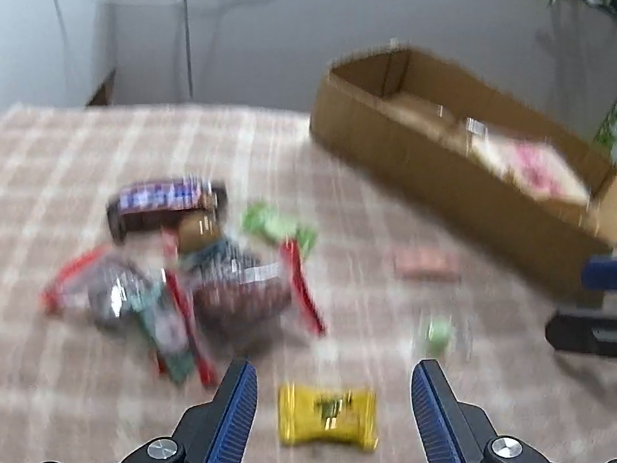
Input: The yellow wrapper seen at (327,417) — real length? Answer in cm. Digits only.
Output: 4.7
